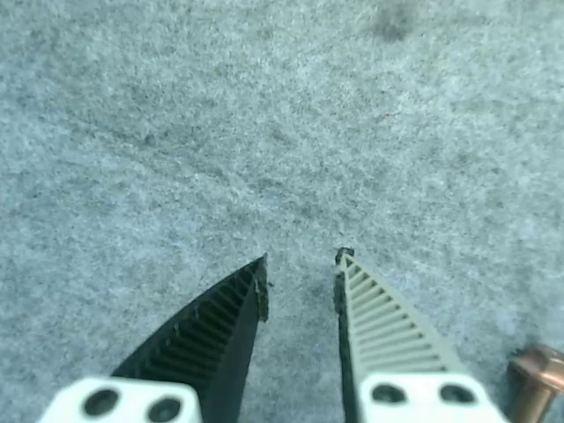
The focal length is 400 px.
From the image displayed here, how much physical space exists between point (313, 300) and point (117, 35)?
0.379 ft

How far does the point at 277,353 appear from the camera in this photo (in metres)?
0.141

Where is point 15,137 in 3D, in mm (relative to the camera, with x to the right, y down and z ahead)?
(-95, -26, 142)

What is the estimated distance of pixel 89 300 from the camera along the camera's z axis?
0.142 meters

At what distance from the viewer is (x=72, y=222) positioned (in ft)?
0.465

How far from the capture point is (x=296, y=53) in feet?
0.456

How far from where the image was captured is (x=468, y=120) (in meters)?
0.138

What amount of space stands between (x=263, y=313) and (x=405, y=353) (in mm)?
55

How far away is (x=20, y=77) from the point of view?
5.56 inches

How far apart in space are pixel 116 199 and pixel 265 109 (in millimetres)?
61

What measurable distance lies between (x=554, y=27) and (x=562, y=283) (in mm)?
89

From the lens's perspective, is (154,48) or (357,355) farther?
(154,48)

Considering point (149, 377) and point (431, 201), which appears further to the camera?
point (431, 201)

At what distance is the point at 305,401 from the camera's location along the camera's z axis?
141 mm

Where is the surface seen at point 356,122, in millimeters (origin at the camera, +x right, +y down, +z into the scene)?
(26, -31, 139)

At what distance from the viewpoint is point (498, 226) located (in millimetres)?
138

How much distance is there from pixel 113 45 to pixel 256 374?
0.415 ft

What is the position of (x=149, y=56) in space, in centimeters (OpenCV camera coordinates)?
(-4.7, -5.4, 14.0)

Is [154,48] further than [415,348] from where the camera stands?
Yes

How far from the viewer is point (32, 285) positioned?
14.2cm
